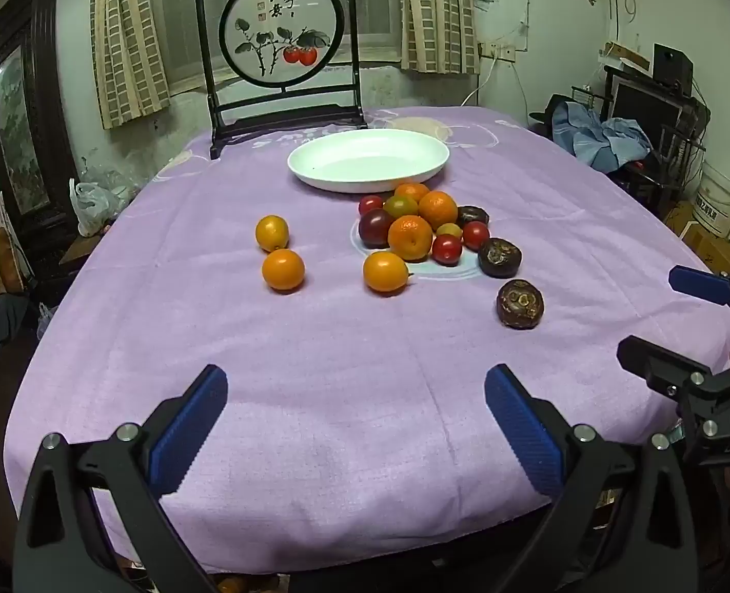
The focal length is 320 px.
[INFO] depth reading for the spot at pixel column 506, row 167: 481 millimeters
[INFO] the spot at pixel column 466, row 132 depth value: 611 millimeters
[INFO] measured depth of the spot at pixel column 142, row 305: 266 millimeters
[INFO] the spot at pixel column 276, row 235 range from camera: 314 millimeters
[INFO] the spot at pixel column 393, row 506 distance from lens: 144 millimeters
